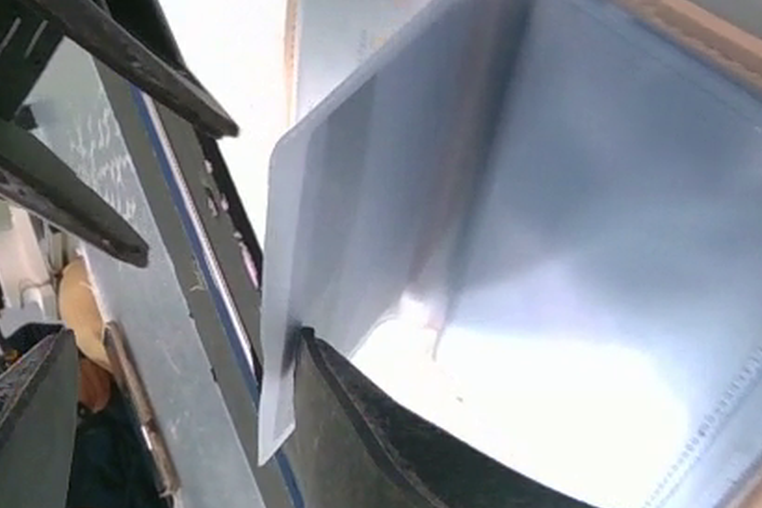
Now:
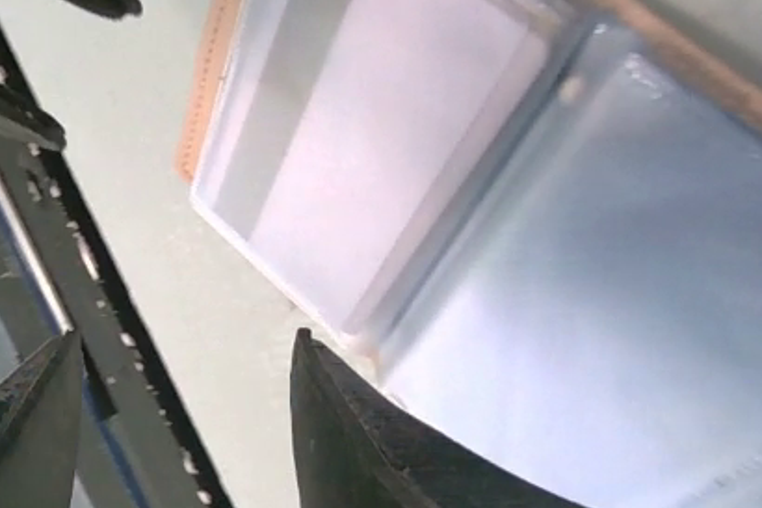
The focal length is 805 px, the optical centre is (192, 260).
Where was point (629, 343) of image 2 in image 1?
[603, 278]
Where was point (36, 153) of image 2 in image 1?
[210, 170]
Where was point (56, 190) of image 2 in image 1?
[225, 203]
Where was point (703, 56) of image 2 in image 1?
out of view
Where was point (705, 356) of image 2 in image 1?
[665, 282]
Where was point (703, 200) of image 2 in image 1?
[630, 109]
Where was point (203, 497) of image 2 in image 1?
hidden
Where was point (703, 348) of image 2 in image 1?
[662, 274]
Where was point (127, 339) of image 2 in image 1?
hidden
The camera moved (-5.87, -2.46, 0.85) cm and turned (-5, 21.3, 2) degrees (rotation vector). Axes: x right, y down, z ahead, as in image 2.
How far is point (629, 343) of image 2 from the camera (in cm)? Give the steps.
In image 1: (603, 278)
Lens distortion: small
Corrected for the turn = (603, 278) rotated by (5, -21.3, -2) degrees = (273, 201)
Parallax in x = 273 - 629 = -356 px
Pixels from centre = 273 - 192 = 81 px
Depth = (focal length * move right - pixels from centre * move ahead) / parallax = (805 * (-5.87) - 81 * 0.85) / (-356) = (-4725.35 - 68.85) / (-356) = -4794.2 / (-356) = 13.5 cm
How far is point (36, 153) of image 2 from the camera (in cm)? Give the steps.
In image 1: (210, 170)
Lens distortion: small
Corrected for the turn = (210, 170) rotated by (5, -21.3, -2) degrees = (-108, 94)
Parallax in x = -108 - 36 = -144 px
Pixels from centre = -108 - 192 = -300 px
Depth = (focal length * move right - pixels from centre * move ahead) / parallax = (805 * (-5.87) - (-300) * 0.85) / (-144) = (-4725.35 - (-255)) / (-144) = -4470.35 / (-144) = 31.0 cm
